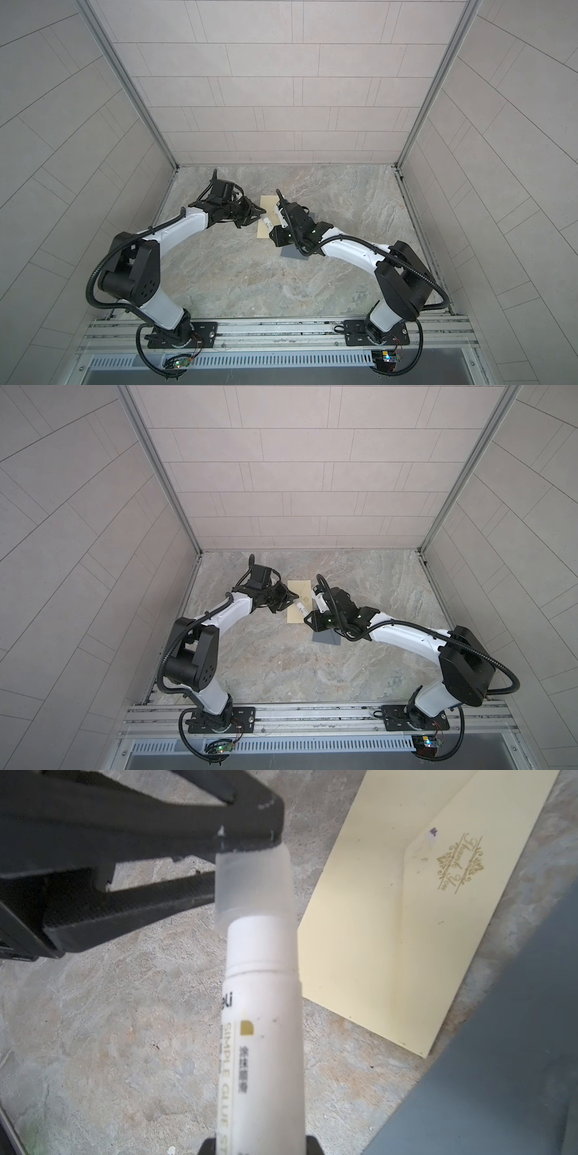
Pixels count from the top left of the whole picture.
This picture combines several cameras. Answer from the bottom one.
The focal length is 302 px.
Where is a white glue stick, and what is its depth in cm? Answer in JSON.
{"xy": [264, 1041], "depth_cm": 7.5}
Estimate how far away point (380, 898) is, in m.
0.205
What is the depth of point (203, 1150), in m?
0.085
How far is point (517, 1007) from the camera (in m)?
0.161
